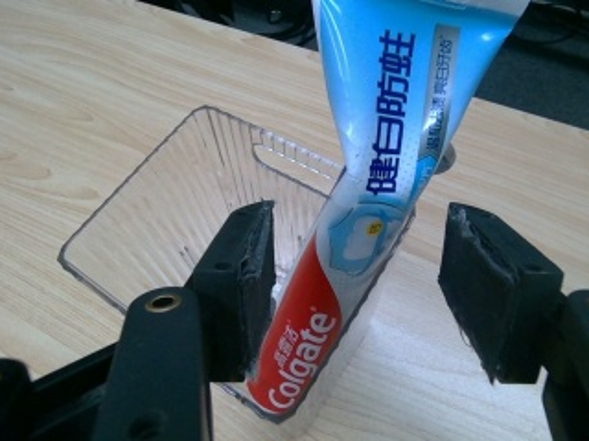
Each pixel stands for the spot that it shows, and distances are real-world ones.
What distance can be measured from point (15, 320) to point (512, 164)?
36.3cm

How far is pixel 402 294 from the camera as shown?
24.9 cm

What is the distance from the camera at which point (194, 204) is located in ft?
0.694

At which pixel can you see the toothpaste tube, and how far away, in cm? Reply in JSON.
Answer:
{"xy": [370, 195], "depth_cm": 11.0}

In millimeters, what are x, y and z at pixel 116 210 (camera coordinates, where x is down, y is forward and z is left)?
(-4, 172, 73)

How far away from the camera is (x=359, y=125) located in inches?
4.17

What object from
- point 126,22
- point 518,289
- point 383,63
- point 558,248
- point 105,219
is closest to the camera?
point 518,289

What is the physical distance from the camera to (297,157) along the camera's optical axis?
173 millimetres

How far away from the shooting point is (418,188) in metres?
0.114

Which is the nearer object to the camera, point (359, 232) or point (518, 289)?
point (518, 289)

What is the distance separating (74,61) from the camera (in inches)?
16.43

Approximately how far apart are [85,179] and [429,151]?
0.294m

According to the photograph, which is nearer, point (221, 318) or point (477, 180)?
point (221, 318)

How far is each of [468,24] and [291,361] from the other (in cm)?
12.6

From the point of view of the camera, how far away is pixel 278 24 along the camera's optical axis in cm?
154.0

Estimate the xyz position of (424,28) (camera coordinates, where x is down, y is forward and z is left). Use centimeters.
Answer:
(-4.9, 10.0, -3.3)

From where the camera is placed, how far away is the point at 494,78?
134.2cm

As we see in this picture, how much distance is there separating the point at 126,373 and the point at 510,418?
221 mm
